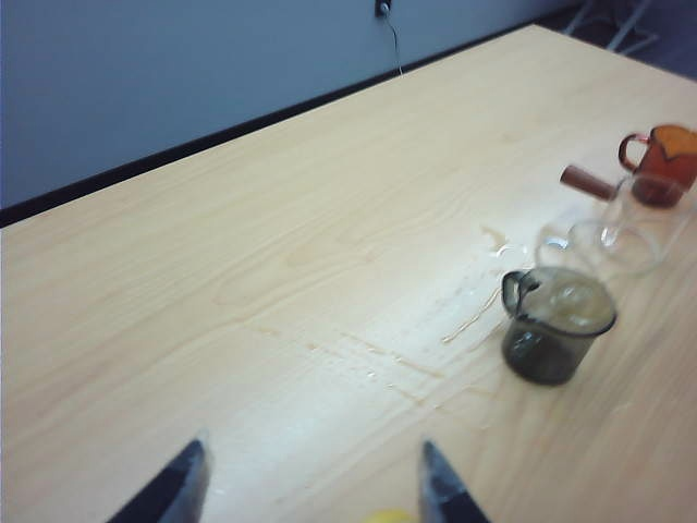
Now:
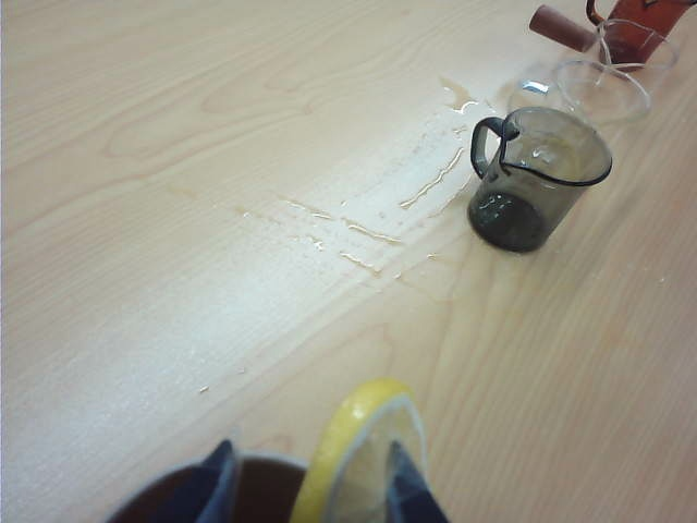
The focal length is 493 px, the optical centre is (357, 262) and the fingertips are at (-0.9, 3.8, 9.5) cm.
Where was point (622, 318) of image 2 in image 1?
[646, 449]
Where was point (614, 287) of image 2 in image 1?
[640, 418]
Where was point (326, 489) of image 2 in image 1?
out of view
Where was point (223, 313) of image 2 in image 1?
[295, 435]
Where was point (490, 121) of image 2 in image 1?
[513, 275]
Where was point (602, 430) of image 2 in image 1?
out of view
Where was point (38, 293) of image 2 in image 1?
[164, 415]
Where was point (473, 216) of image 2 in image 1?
[506, 351]
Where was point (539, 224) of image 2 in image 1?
[565, 361]
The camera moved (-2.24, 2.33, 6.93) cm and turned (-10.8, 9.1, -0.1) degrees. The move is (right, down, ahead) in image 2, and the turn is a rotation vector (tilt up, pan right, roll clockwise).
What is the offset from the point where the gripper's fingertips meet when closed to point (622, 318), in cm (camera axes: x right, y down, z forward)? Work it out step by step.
Same point in image 1: (646, 449)
Lens distortion: small
With the camera's turn undone = (646, 449) rotated by (10.8, -9.1, 0.1) degrees = (538, 340)
Disparity in x = 538 - 622 = -84 px
Pixels from centre = 538 - 357 = 181 px
Depth = (focal length × move right - pixels from centre × move ahead) / disparity = (493 × (-2.24) - 181 × 6.93) / (-84) = (-1104.32 - 1254.33) / (-84) = -2358.65 / (-84) = 28.1 cm
Right of the camera ≈ 15.0 cm
Down from the camera ≈ 3.2 cm
From the fingertips = (right, down, depth) - fingertips = (15.0, 3.2, 28.1) - (-0.9, 3.8, 9.5) = (15.9, -0.6, 18.6) cm
Between the fingers? no
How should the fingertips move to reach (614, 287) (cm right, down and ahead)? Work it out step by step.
Same point in image 1: (640, 418)
Lens distortion: small
With the camera's turn undone = (640, 418) rotated by (10.8, -9.1, 0.1) degrees = (535, 313)
Disparity in x = 535 - 614 = -79 px
Pixels from centre = 535 - 357 = 178 px
Depth = (focal length × move right - pixels from centre × move ahead) / disparity = (493 × (-2.24) - 178 × 6.93) / (-79) = (-1104.32 - 1233.54) / (-79) = -2337.86 / (-79) = 29.6 cm
Right of the camera = (x - centre x) × depth / focal length = (614 - 357) × 29.6 / 493 = 15.4 cm
Down from the camera = (y - centre y) × depth / focal length = (287 - 262) × 29.6 / 493 = 1.5 cm
From the fingertips = (right, down, depth) - fingertips = (15.4, 1.5, 29.6) - (-0.9, 3.8, 9.5) = (16.3, -2.3, 20.1) cm
Between the fingers? no
